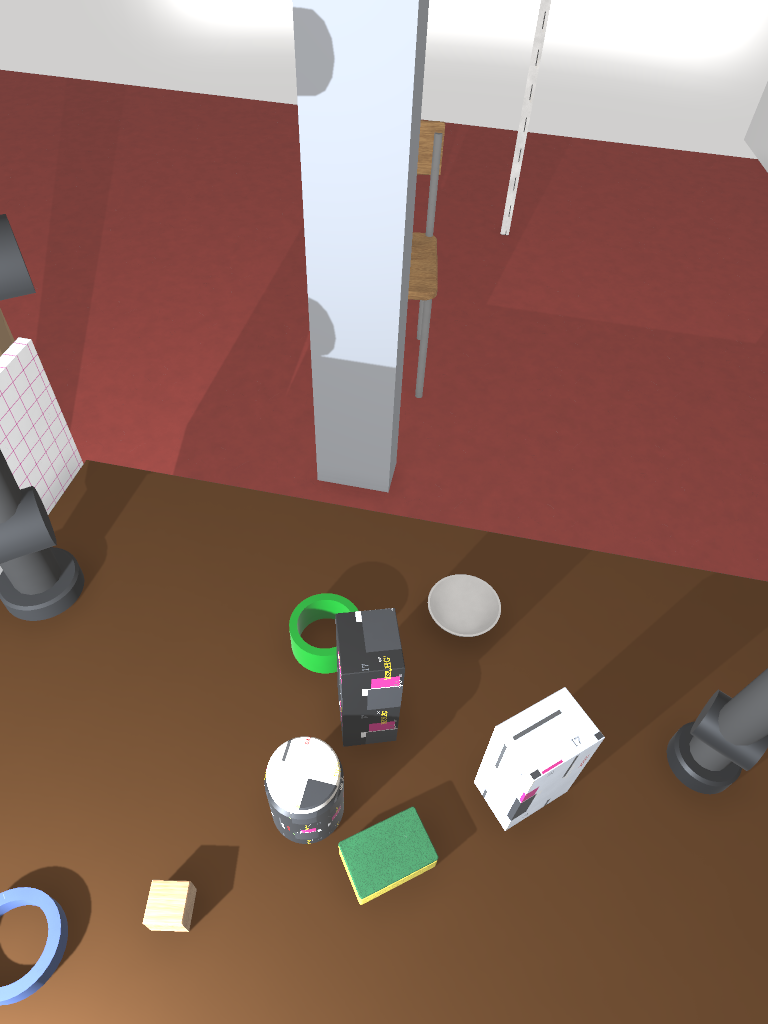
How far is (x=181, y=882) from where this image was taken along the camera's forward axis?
723mm

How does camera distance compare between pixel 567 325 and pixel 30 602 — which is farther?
pixel 567 325

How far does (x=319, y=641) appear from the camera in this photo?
961 millimetres

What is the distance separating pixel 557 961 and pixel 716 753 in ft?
0.950

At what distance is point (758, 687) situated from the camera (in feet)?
2.187

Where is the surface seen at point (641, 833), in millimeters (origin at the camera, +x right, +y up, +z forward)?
(303, -379, 810)

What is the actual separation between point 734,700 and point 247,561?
26.44 inches

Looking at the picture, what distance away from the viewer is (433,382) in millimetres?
2743

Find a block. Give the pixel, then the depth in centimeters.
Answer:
(170, 905), 70.9 centimeters

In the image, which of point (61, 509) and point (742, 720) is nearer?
point (742, 720)

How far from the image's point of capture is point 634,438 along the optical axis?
8.438 feet

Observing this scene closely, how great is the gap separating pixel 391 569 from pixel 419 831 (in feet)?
1.268

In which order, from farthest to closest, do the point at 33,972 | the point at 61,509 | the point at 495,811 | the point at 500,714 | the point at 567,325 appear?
the point at 567,325, the point at 61,509, the point at 500,714, the point at 495,811, the point at 33,972

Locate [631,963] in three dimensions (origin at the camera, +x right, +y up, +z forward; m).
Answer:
(0.261, -0.476, 0.725)

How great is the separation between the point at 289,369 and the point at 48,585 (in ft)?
6.338

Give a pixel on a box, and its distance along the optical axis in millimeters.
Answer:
[536, 757], 696 millimeters

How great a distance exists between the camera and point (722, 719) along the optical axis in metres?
0.759

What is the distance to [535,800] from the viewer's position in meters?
0.765

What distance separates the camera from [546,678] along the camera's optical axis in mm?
937
